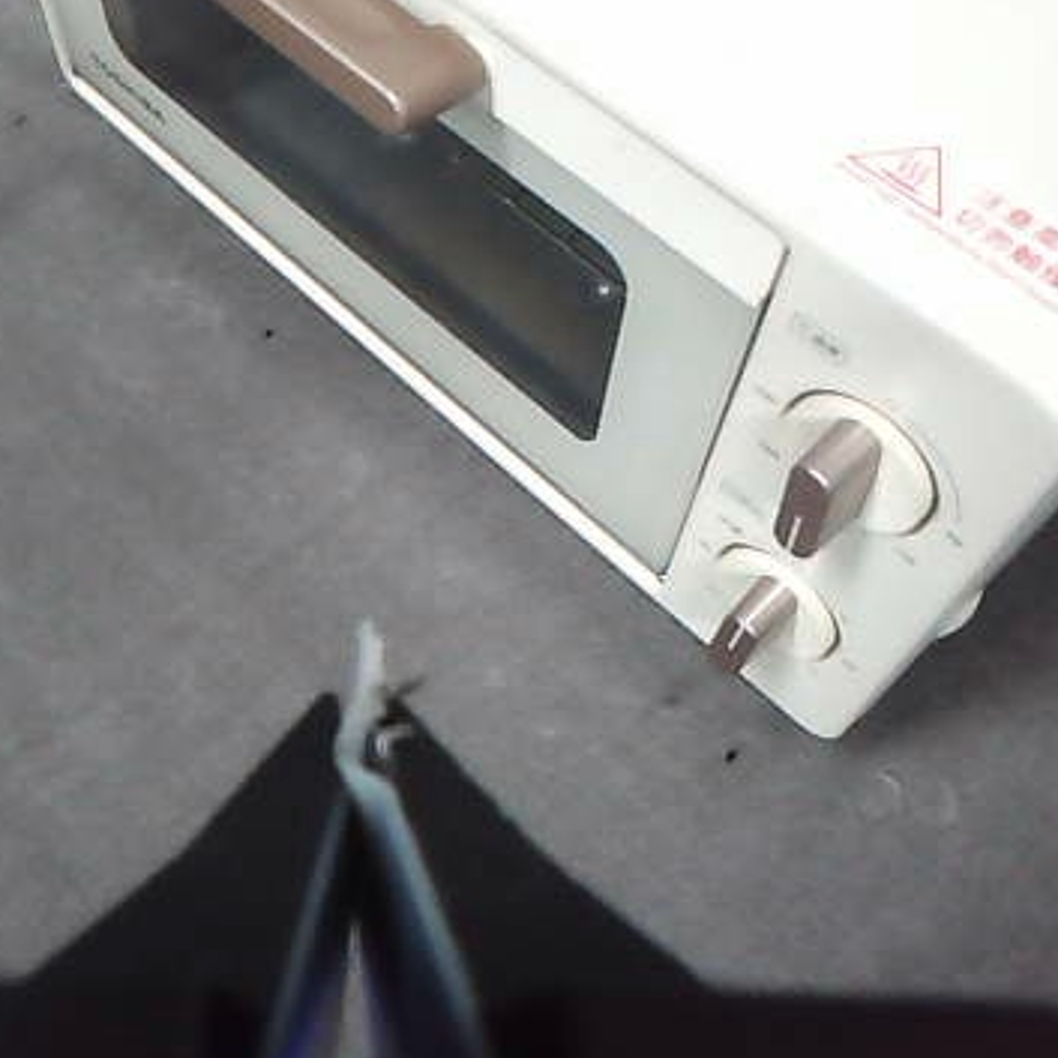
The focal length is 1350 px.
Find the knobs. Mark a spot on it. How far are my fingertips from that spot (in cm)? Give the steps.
Where the fingertips would meet: at (361, 726), depth ≈ 13.4 cm
Knobs: at (840, 481), depth ≈ 27.4 cm
Forward = object depth - fingertip depth = 27.4 - 13.4 = 14.0 cm
Right of the fingertips ≈ 9.7 cm
Down from the fingertips ≈ -2.3 cm
Straight-line distance = √(forward² + right² + down²) = √(14.0² + 9.7² + (-2.3)²) = 17.2 cm
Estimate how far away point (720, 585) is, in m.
0.364
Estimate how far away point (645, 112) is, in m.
0.268
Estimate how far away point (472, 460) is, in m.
0.466
